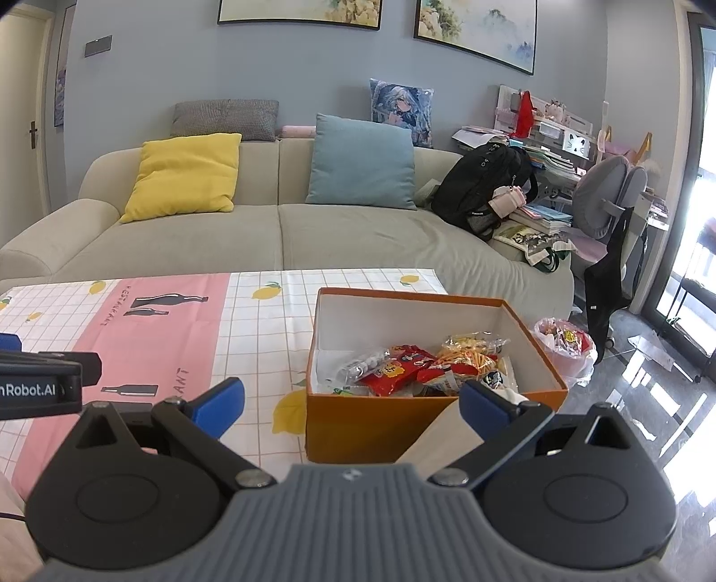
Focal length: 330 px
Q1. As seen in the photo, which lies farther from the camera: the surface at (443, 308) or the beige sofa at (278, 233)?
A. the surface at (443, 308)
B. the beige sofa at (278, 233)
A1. B

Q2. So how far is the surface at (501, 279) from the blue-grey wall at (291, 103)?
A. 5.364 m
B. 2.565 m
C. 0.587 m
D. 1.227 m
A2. D

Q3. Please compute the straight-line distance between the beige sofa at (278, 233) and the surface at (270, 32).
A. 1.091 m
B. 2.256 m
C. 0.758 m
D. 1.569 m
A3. A

